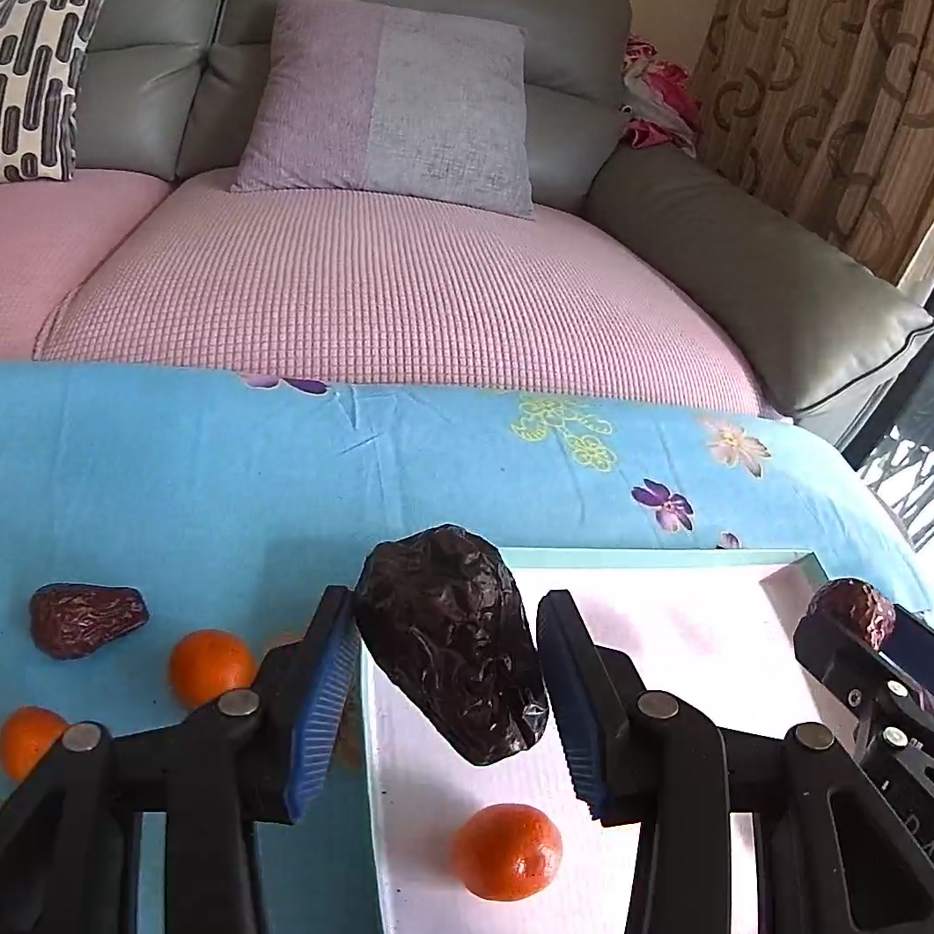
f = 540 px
Operator: Starting at the cloth seen at (123, 471) in the picture, would you move down or up to reach the date?
Robot: down
Operator: Where the tray seen at (662, 555) currently is, that's where the cloth seen at (123, 471) should go; what's the move in the camera's left/right, up/down and forward/back directions? Give it in inches. Round it. Use signs: + is right and down and forward.
Robot: [11, 2, 0]
Operator: Using the tray seen at (662, 555) as the anchor, say whether the date is right or left of it in the image.
Robot: left
Operator: Do you think the date is too wide for the gripper fingers if they open to 3 inches?
Robot: no
Operator: Is the tray seen at (662, 555) closer to the camera than the date? Answer closer if so, farther if not.
Robot: farther
